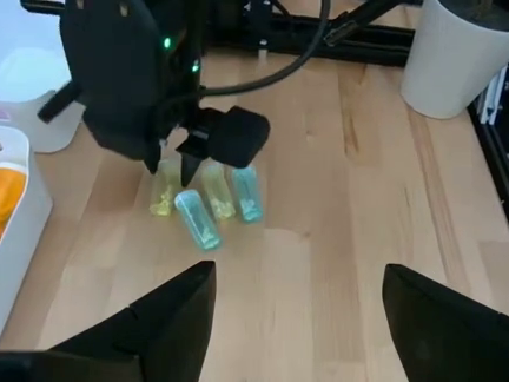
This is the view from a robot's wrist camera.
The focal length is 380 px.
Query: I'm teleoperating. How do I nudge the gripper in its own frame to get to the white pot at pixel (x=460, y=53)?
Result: 21.3 cm right, 8.3 cm up, 38.2 cm forward
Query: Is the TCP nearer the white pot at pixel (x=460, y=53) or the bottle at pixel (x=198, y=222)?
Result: The bottle
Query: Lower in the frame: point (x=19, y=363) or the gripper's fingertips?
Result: Point (x=19, y=363)
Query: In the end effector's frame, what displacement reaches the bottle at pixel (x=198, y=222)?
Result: 7.9 cm left, 8.1 cm down, 26.2 cm forward
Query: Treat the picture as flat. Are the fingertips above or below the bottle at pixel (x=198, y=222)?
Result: Below
